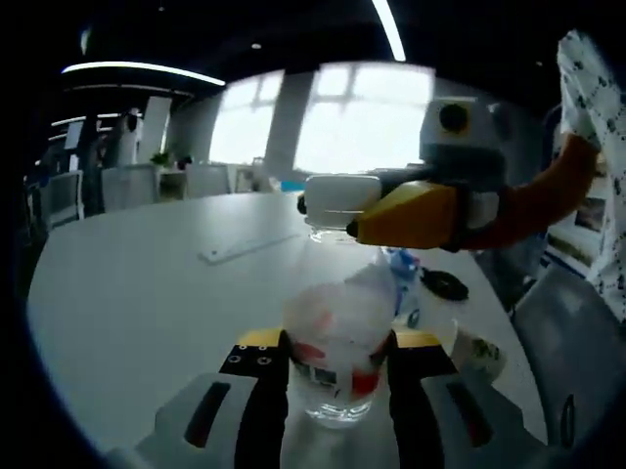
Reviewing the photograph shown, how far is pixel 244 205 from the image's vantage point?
31.43 inches

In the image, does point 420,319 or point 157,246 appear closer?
point 420,319

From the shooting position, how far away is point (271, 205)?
87.8 centimetres

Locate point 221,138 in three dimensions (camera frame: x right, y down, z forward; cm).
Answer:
(-213.9, -198.3, 326.6)

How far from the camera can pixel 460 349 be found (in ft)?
0.514

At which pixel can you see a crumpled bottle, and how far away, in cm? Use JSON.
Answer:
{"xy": [337, 342], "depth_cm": 8.1}

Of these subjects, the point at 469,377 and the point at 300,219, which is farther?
the point at 300,219

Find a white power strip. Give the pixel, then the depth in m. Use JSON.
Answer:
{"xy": [249, 247], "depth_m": 0.432}

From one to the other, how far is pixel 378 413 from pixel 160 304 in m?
0.286

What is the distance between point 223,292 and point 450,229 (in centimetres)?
29.0

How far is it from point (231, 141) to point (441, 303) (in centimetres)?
402.7

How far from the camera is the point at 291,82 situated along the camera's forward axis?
8.440ft

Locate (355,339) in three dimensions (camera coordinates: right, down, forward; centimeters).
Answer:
(1.0, 4.2, 8.1)

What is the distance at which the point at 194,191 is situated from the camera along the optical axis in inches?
47.38

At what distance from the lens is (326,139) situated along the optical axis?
102.99 inches

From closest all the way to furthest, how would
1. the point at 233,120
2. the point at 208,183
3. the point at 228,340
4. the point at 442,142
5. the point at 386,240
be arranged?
1. the point at 386,240
2. the point at 442,142
3. the point at 228,340
4. the point at 208,183
5. the point at 233,120

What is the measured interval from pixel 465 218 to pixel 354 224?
2.48 inches

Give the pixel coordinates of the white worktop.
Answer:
(137, 293)

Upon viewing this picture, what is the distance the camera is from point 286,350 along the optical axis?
9.3 centimetres

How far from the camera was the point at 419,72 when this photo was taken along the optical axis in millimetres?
1912
